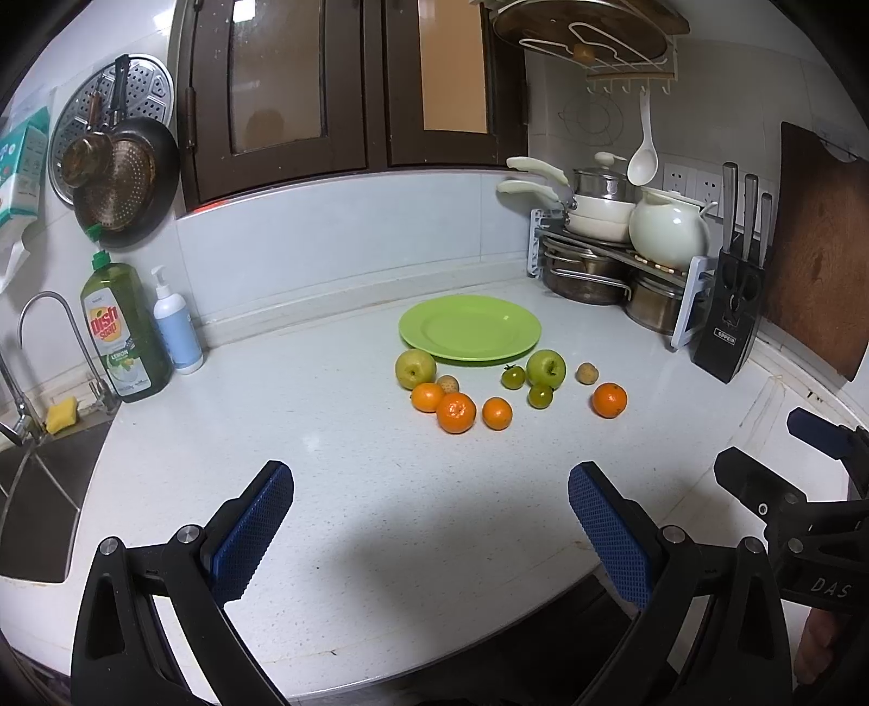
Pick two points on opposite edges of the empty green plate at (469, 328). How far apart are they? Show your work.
Actual size ~ 22.1 cm
Edges: (398, 326), (541, 330)
Apparent size = sqrt((541 - 398)**2 + (330 - 326)**2) = 143 px
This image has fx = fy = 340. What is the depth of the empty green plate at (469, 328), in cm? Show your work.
Depth = focal length * actual size / apparent size = 340 * 22.1 / 143 = 52.5 cm
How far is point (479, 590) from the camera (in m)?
0.204
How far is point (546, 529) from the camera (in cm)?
24.2
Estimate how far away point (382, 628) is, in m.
0.180
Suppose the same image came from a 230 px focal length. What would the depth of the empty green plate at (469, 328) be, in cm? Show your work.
Depth = focal length * actual size / apparent size = 230 * 22.1 / 143 = 35.5 cm
